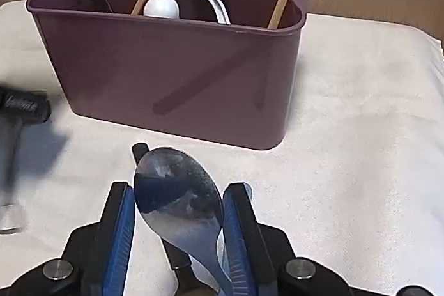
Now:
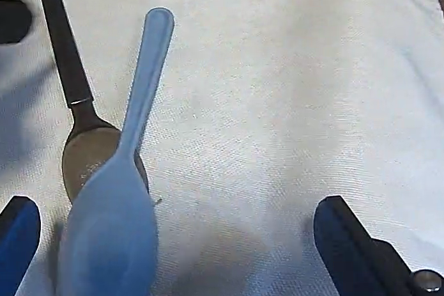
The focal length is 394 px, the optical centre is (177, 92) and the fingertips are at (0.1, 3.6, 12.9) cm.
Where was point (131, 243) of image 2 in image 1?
out of view
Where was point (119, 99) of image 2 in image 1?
[212, 264]
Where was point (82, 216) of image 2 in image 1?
out of view
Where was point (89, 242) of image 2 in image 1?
out of view
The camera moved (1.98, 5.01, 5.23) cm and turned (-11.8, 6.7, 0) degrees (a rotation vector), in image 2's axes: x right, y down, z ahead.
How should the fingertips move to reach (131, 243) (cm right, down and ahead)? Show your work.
Match in image 1: out of view, so can't triangulate
Depth by eye ≈ 12.2 cm
Right of the camera ≈ -1.5 cm
Down from the camera ≈ 5.0 cm
From the fingertips = (right, down, depth) − fingertips = (-1.5, 5.0, 12.2) − (0.1, 3.6, 12.9) = (-1.6, 1.4, -0.7) cm
Between the fingers? maybe
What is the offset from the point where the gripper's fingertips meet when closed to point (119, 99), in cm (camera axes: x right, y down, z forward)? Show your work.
Match in image 1: (212, 264)
Lens distortion: too large to triangulate
Depth by eye ≈ 17.6 cm
Right of the camera = (x − centre x) × depth / focal length = (119 − 177) × 17.6 / 394 = -2.6 cm
Down from the camera = (y − centre y) × depth / focal length = (99 − 92) × 17.6 / 394 = 0.3 cm
From the fingertips = (right, down, depth) − fingertips = (-2.6, 0.3, 17.6) − (0.1, 3.6, 12.9) = (-2.7, -3.3, 4.7) cm
Between the fingers? no
